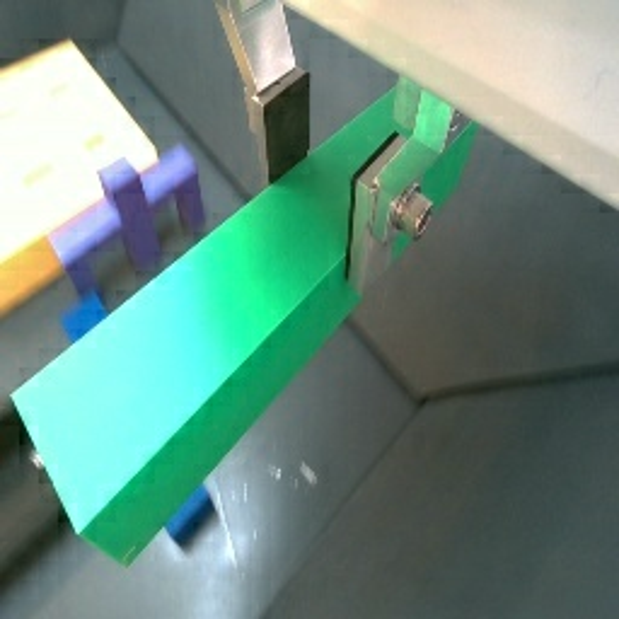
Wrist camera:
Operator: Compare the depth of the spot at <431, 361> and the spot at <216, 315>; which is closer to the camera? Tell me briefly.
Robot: The spot at <216, 315> is in front.
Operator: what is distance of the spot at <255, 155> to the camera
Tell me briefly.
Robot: It's 47.6 cm away.
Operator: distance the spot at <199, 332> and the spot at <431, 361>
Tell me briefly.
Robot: I get 29.9 cm.
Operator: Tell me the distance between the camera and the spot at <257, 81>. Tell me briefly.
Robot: 13.2 cm or so.
